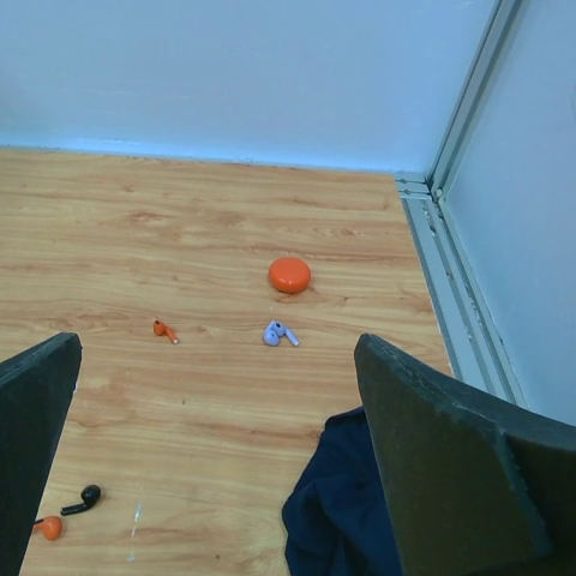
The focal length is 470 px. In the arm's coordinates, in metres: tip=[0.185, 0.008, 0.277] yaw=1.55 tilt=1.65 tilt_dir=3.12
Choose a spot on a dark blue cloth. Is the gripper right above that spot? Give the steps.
Dark blue cloth: at (334, 513)
Spot straight below the gripper: (211, 570)
Error right in the picture ≈ 0.084 m
Error up in the picture ≈ 0.023 m
Picture right, in the arm's axes = (cos(yaw), sin(yaw)) = (cos(1.55), sin(1.55)) = (0.021, 1.000)
Picture up, in the arm's axes = (-sin(yaw), cos(yaw)) = (-1.000, 0.021)
Move = error right × picture right + error up × picture up = 0.084 × (0.021, 1.000) + 0.023 × (-1.000, 0.021) = (-0.021, 0.084) m
New position = tip + move = (0.185, 0.008) + (-0.021, 0.084) = (0.164, 0.092) m
Length of the move = √((-0.021)² + 0.084²) = 0.087 m
Lined up (within 0.02 m)? 0.087 ≥ 0.02, so no
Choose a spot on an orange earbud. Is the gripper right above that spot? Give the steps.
Orange earbud: at (161, 329)
Spot straight below the gripper: (211, 570)
Error right in the picture ≈ -0.060 m
Error up in the picture ≈ 0.221 m
Picture right, in the arm's axes = (cos(yaw), sin(yaw)) = (cos(1.55), sin(1.55)) = (0.021, 1.000)
Picture up, in the arm's axes = (-sin(yaw), cos(yaw)) = (-1.000, 0.021)
Move = error right × picture right + error up × picture up = -0.060 × (0.021, 1.000) + 0.221 × (-1.000, 0.021) = (-0.222, -0.055) m
New position = tip + move = (0.185, 0.008) + (-0.222, -0.055) = (-0.037, -0.047) m
Length of the move = √((-0.222)² + (-0.055)²) = 0.229 m
Lined up (within 0.02 m)? 0.229 ≥ 0.02, so no
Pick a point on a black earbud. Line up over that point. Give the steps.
Black earbud: at (91, 492)
Spot straight below the gripper: (211, 570)
Error right in the picture ≈ -0.097 m
Error up in the picture ≈ 0.051 m
Picture right, in the arm's axes = (cos(yaw), sin(yaw)) = (cos(1.55), sin(1.55)) = (0.021, 1.000)
Picture up, in the arm's axes = (-sin(yaw), cos(yaw)) = (-1.000, 0.021)
Move = error right × picture right + error up × picture up = -0.097 × (0.021, 1.000) + 0.051 × (-1.000, 0.021) = (-0.053, -0.096) m
New position = tip + move = (0.185, 0.008) + (-0.053, -0.096) = (0.132, -0.088) m
Length of the move = √((-0.053)² + (-0.096)²) = 0.110 m
Lined up before moving (within 0.02 m)? 0.110 ≥ 0.02, so no
